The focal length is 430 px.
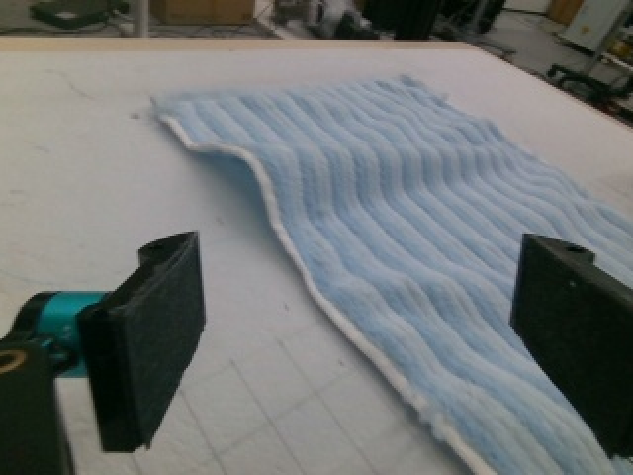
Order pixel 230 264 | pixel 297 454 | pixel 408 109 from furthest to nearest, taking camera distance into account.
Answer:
1. pixel 408 109
2. pixel 230 264
3. pixel 297 454

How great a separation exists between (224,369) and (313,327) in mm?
40

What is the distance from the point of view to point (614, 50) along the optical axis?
11.563 feet

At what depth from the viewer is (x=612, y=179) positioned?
37.4cm

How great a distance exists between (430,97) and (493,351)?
284 millimetres

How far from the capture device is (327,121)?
0.32m

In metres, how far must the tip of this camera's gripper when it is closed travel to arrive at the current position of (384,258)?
0.10

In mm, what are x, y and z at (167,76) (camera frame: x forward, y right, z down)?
(304, -106, -115)

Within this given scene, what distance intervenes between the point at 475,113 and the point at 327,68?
147mm

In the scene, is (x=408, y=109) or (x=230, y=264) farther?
(x=408, y=109)

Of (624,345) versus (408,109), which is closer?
(624,345)

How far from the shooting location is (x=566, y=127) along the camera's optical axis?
0.45m

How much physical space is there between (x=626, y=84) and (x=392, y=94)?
3.55 meters

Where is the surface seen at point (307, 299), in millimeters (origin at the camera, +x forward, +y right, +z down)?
(183, -4, 26)

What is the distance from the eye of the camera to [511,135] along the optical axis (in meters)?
0.39

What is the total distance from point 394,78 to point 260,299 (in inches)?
12.69

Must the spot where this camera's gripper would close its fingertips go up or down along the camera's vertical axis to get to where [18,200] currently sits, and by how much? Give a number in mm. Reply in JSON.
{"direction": "up", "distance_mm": 23}

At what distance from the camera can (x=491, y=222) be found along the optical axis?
26.7cm

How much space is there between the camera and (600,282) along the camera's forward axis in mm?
76

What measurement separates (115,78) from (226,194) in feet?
0.45

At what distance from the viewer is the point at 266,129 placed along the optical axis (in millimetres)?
281

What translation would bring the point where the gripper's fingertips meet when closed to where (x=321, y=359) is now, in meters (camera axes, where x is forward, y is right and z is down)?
(0.049, -0.008, 0.039)

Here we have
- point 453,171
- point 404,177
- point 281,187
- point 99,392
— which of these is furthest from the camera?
point 453,171

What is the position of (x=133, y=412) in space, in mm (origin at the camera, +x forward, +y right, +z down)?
(67, -29, 28)

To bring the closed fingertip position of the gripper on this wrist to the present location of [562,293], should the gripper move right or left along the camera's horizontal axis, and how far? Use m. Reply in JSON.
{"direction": "right", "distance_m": 0.038}

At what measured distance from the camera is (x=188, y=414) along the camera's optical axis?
135 millimetres

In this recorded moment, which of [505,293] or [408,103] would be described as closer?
[505,293]
